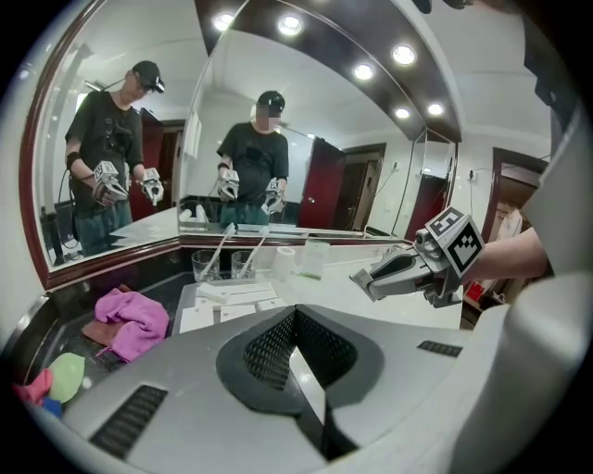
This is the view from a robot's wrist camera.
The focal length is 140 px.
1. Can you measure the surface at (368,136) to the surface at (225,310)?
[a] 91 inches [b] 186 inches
a
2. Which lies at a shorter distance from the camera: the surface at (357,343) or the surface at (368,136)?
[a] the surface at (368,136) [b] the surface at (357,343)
b
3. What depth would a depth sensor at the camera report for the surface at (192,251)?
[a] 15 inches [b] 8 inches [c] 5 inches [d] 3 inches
a
